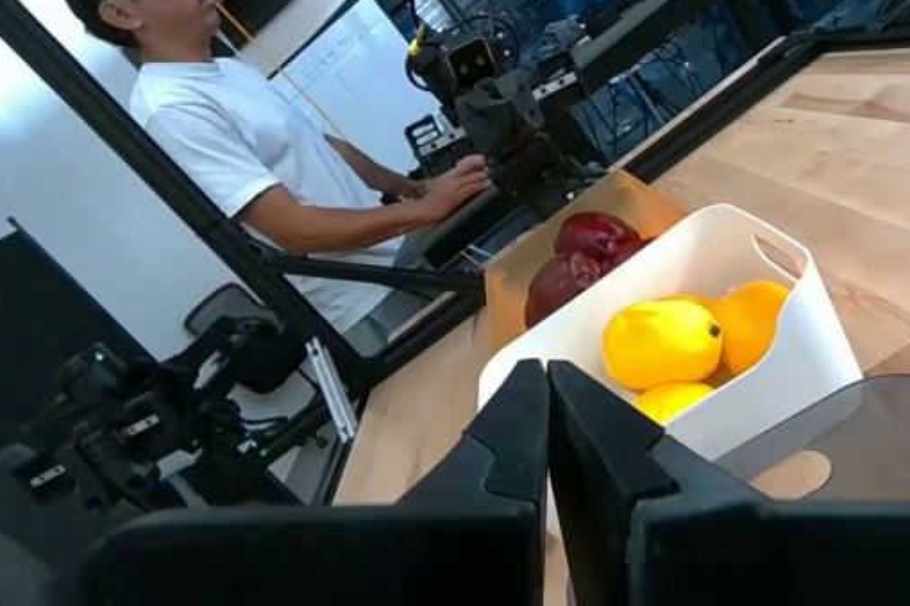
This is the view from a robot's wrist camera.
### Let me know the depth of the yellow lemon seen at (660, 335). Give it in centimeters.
roughly 30.0 centimeters

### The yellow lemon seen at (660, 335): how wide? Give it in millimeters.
roughly 41 millimeters

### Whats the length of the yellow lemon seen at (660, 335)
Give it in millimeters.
roughly 63 millimeters

